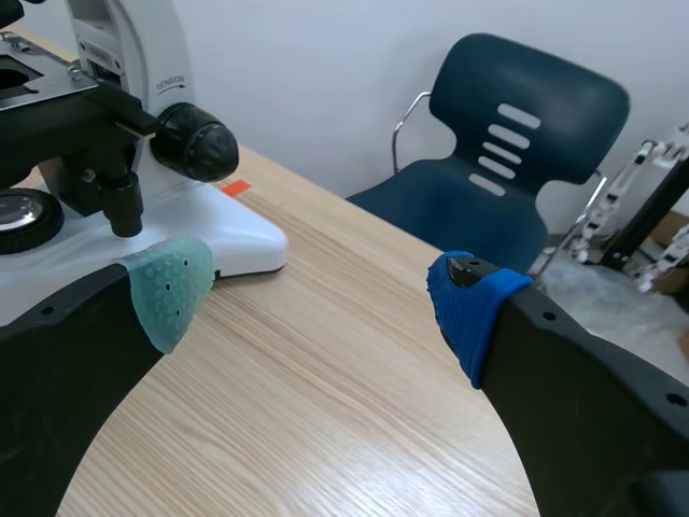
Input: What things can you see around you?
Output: I can see a white and black microscope, a wooden table, a dark chair and my two gripper fingers.
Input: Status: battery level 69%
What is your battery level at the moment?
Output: My battery level is 69%.
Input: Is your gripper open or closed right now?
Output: Open, holding nothing
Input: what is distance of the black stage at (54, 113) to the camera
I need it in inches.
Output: 9.2
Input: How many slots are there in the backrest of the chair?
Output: There are four slots in the backrest.
